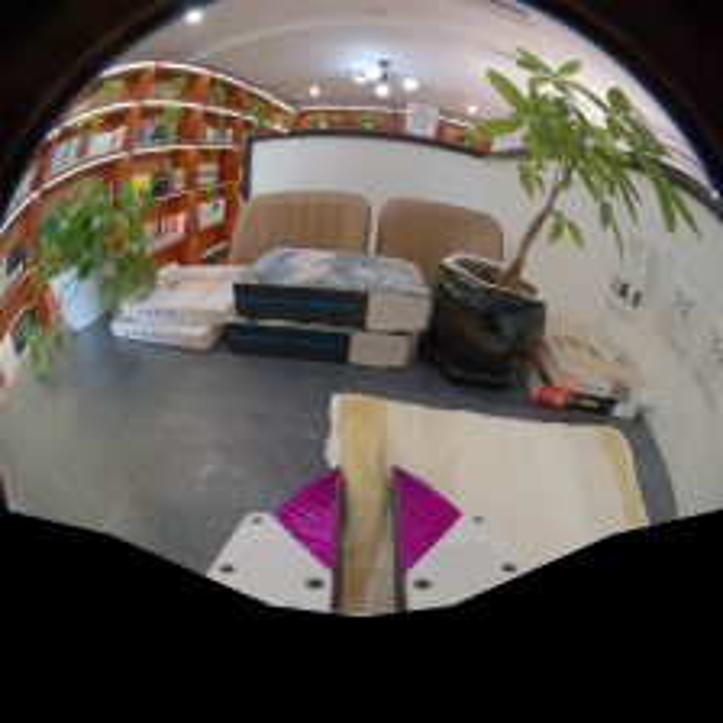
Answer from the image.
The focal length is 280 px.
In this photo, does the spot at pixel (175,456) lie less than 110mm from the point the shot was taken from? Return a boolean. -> false
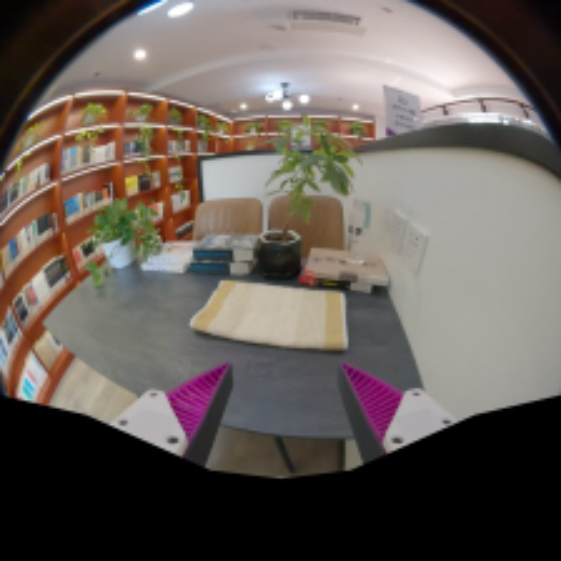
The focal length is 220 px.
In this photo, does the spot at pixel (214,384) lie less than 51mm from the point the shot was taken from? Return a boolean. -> false
